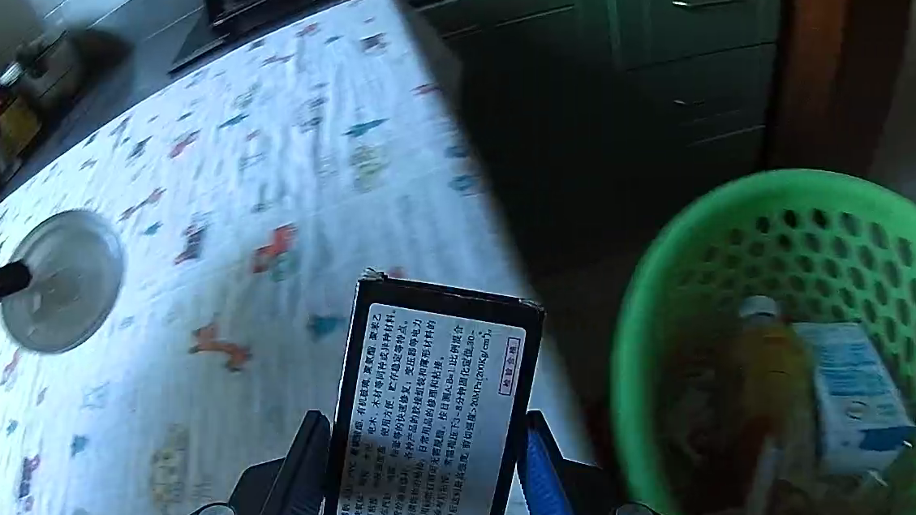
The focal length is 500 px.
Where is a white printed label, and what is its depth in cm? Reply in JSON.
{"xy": [421, 500], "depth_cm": 10.3}
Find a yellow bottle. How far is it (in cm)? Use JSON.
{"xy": [774, 364], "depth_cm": 23.6}
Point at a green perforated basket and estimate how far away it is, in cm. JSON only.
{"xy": [825, 394], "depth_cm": 22.3}
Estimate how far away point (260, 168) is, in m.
0.361
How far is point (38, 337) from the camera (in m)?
0.240
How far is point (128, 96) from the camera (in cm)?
69.2
